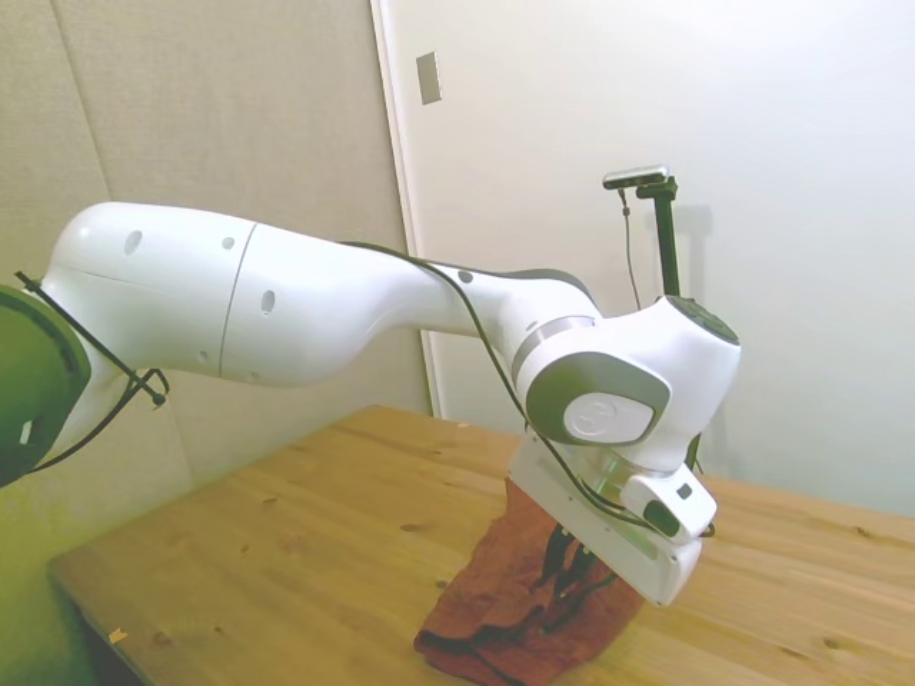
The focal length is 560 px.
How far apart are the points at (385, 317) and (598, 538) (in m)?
0.291
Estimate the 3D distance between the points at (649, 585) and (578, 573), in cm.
8.2
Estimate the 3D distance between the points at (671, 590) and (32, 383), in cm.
48.7
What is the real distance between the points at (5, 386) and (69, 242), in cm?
9.3
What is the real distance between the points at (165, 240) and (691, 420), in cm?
39.4
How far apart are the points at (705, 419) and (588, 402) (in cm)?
11.3
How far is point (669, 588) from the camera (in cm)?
48.5
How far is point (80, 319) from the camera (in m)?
0.325
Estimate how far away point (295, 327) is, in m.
0.349
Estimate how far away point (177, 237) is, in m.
0.337
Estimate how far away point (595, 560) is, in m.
0.549
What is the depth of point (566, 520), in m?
0.556
